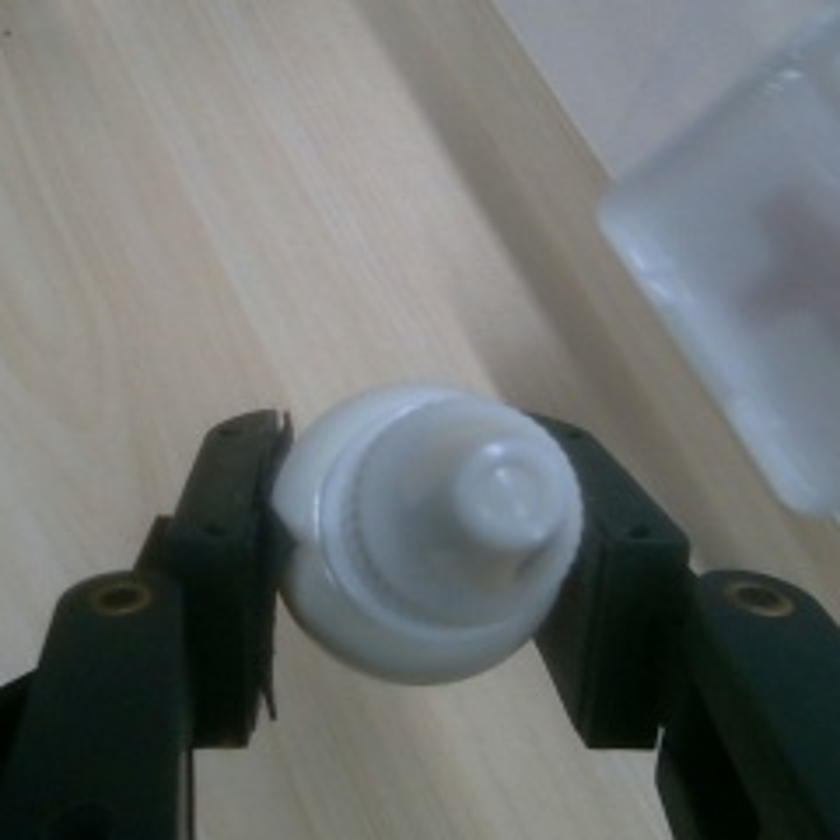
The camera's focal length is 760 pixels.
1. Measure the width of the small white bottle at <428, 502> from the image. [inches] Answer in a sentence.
My estimate is 1.3 inches.
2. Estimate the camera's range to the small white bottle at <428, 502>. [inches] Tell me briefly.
2.8 inches from the camera.
